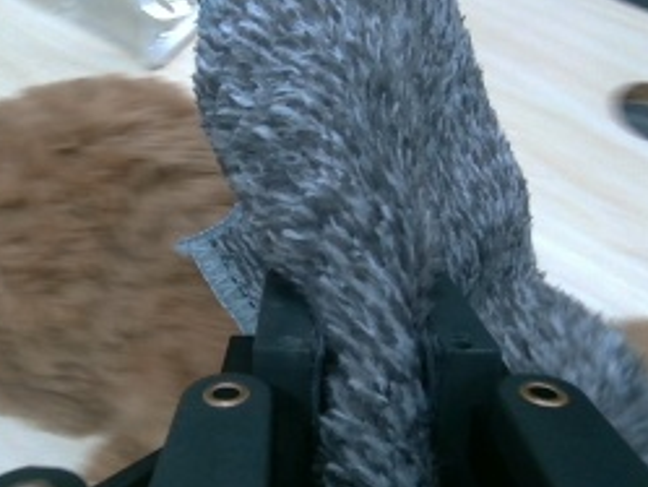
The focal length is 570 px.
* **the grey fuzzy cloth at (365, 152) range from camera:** 87 millimeters.
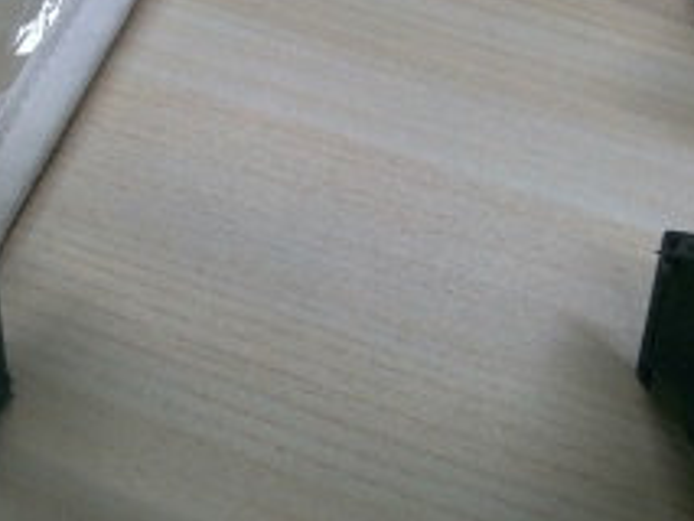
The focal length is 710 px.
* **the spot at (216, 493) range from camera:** 94 millimeters.
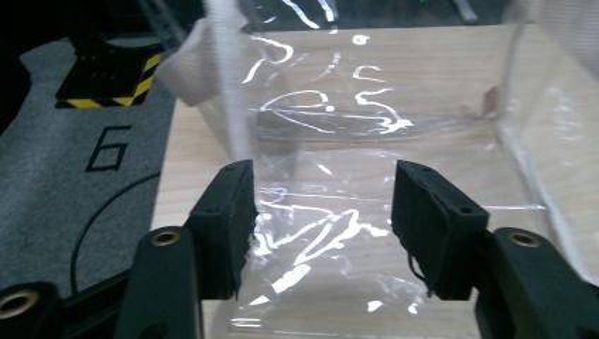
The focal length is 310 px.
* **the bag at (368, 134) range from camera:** 287 millimeters.
